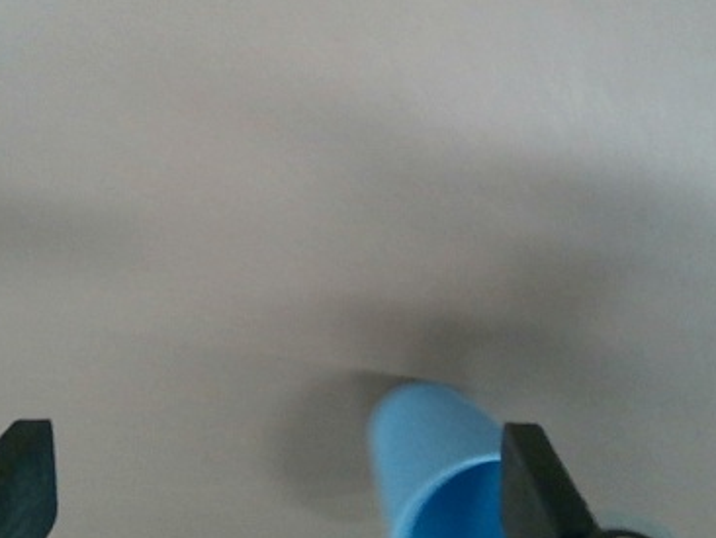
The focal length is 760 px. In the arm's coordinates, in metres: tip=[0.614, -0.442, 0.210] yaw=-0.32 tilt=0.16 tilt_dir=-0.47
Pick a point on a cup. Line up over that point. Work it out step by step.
Cup: at (433, 441)
Where the gripper would land: (236, 261)
Gap right in the image ≈ 0.077 m
Gap up in the image ≈ -0.067 m
Image right, in the arm's axes = (cos(yaw), sin(yaw)) = (cos(-0.32), sin(-0.32)) = (0.949, -0.315)
Image up, in the arm's axes = (-sin(yaw), cos(yaw)) = (0.315, 0.949)
Move = gap right × image right + gap up × image up = 0.077 × (0.949, -0.315) + (-0.067) × (0.315, 0.949) = (0.052, -0.088) m
New position = tip + move = (0.614, -0.442) + (0.052, -0.088) = (0.666, -0.530) m
Distance to move = √(0.052² + (-0.088)²) = 0.102 m
Lined up before the move (within 0.02 m)? 0.102 ≥ 0.02, so no
